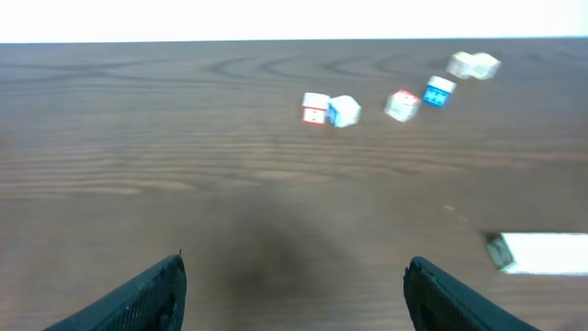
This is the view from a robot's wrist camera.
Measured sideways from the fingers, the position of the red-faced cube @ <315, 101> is 2.7 centimeters to the right.
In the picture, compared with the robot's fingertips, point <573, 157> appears higher.
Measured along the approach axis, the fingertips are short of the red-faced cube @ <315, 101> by 34.0 centimeters.
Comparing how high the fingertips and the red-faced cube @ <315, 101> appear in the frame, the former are lower.
